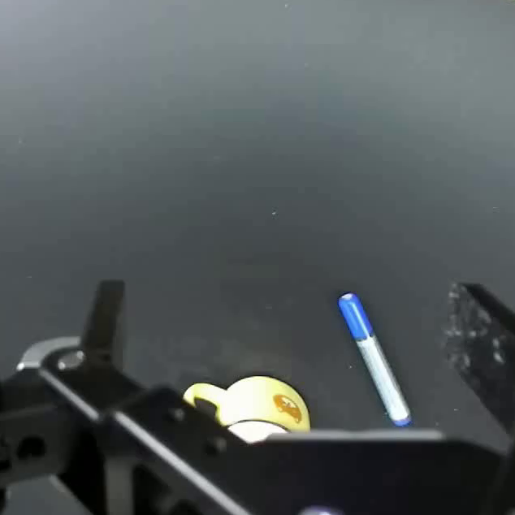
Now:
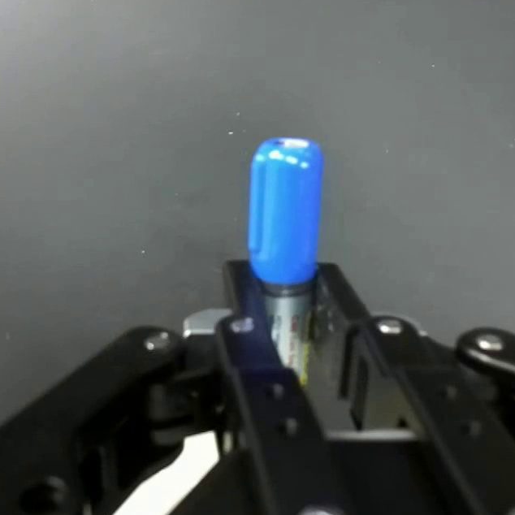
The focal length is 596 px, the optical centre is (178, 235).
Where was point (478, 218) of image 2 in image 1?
[462, 263]
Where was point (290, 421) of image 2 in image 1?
on the gripper
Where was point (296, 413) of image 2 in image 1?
on the gripper
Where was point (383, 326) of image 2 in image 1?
on the gripper
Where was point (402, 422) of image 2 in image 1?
on the gripper
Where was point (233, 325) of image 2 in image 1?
on the gripper
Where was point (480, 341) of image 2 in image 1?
on the gripper
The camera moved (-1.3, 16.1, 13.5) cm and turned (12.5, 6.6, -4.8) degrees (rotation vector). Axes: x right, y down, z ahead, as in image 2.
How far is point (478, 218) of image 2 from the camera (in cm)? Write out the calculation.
In image 1: (462, 263)
Lens distortion: small
Corrected for the turn = (462, 263) rotated by (-12.5, -6.6, 4.8) degrees = (382, 413)
Parallax in y = 413 - 218 = 195 px
Pixels from centre = 413 - 235 = 178 px
Depth = (focal length · move down - pixels from centre · move ahead) / parallax = (596 · 16.1 - 178 · 13.5) / 195 = (9595.6 - 2403) / 195 = 7192.6 / 195 = 36.9 cm
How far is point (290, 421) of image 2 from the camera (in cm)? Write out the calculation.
In image 1: it moves with the camera, so can't triangulate
Depth by eye ≈ 9.1 cm
